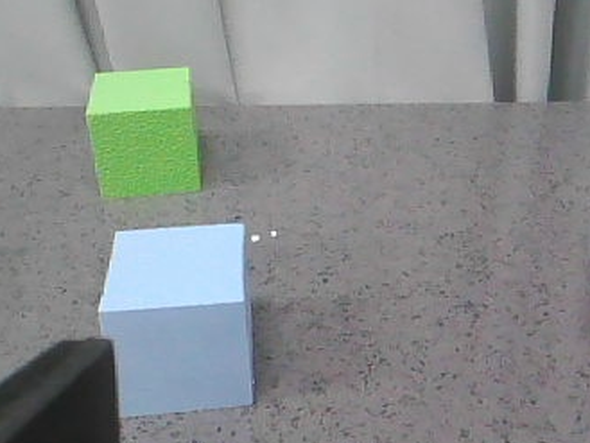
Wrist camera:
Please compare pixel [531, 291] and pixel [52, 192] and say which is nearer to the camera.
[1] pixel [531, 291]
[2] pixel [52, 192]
[1]
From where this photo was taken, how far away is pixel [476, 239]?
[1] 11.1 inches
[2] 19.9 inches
[2]
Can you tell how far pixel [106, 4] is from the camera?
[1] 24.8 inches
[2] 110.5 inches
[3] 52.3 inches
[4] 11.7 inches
[1]
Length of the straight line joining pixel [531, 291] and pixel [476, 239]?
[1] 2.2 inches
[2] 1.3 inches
[1]
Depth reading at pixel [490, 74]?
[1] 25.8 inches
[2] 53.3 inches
[1]
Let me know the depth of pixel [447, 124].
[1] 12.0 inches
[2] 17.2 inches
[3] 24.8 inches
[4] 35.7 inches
[3]
